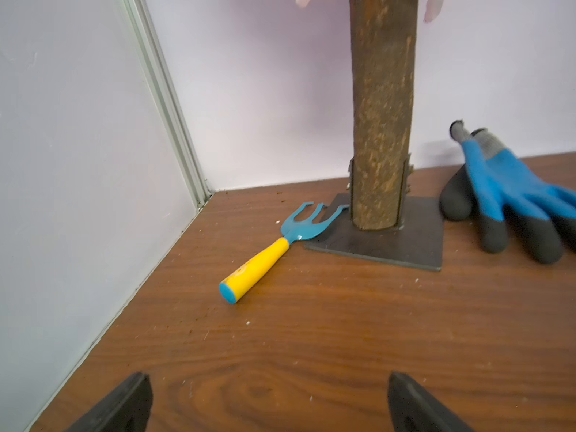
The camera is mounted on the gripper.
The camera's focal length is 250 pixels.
Tell me the sideways offset of the fork at (267,250) relative to the end effector. Answer: 0.3 centimeters right
